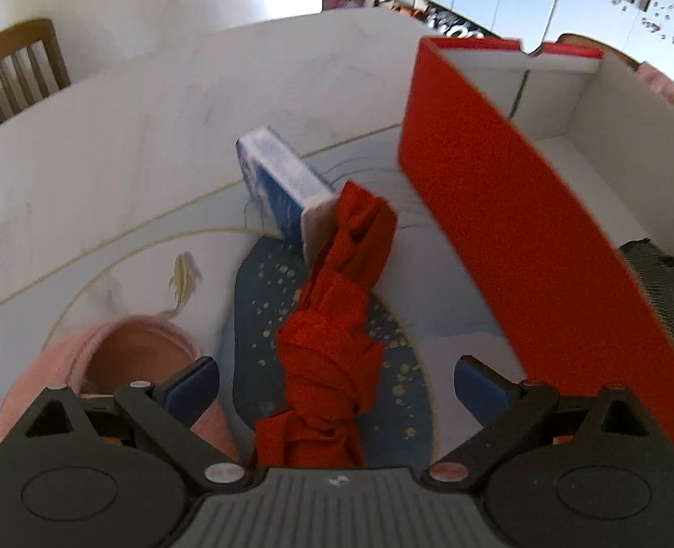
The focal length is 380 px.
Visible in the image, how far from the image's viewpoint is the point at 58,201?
0.858 ft

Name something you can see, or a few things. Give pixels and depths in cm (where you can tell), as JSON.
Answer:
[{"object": "twisted red cloth", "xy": [336, 332]}, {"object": "red cardboard box", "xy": [520, 256], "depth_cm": 17.9}]

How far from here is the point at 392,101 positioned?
337mm

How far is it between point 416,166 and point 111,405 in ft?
0.788

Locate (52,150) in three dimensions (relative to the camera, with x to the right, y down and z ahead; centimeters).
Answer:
(-29.2, -12.5, 29.7)

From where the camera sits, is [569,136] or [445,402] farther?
[569,136]

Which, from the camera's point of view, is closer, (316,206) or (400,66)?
(316,206)

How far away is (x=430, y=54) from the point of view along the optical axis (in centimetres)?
19.0

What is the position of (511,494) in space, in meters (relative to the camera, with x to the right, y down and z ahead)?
(0.029, 0.036, 0.050)

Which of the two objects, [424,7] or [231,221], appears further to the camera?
[424,7]

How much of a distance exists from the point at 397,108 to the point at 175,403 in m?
0.319

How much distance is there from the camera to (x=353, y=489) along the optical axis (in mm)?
56

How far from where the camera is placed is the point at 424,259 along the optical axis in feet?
0.803

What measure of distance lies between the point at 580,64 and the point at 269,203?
0.288m

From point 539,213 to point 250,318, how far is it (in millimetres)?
165

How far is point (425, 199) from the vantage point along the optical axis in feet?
0.871

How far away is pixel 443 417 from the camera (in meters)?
0.192

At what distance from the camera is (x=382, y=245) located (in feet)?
0.667
